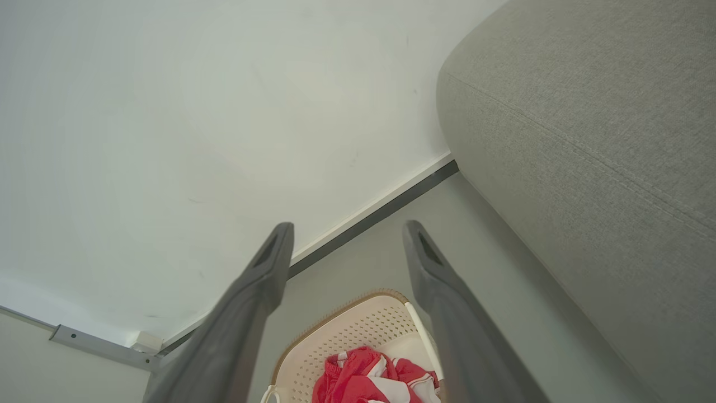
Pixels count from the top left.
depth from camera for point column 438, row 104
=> 470mm.
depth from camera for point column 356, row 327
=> 509mm.
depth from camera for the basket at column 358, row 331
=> 514mm.
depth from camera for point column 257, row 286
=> 85mm.
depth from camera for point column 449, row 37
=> 532mm.
